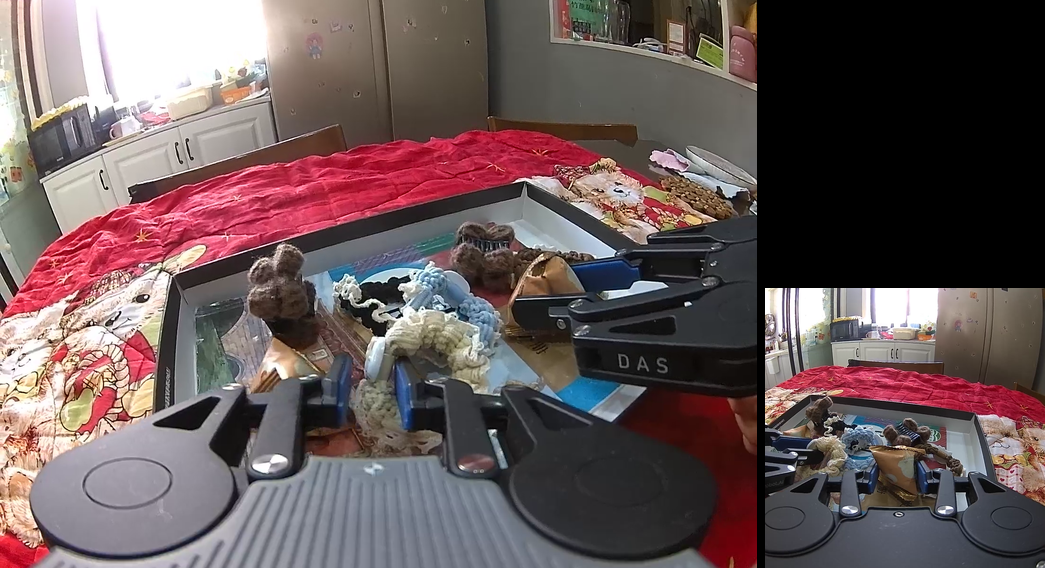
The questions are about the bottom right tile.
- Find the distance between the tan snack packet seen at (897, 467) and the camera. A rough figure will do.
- 12cm.
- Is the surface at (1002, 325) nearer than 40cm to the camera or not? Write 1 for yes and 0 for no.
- 0
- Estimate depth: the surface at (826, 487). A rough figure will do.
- 7cm.
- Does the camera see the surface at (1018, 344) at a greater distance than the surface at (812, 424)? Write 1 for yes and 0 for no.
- 1
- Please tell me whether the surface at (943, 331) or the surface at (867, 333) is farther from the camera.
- The surface at (867, 333).
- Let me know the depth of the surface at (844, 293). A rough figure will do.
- 162cm.
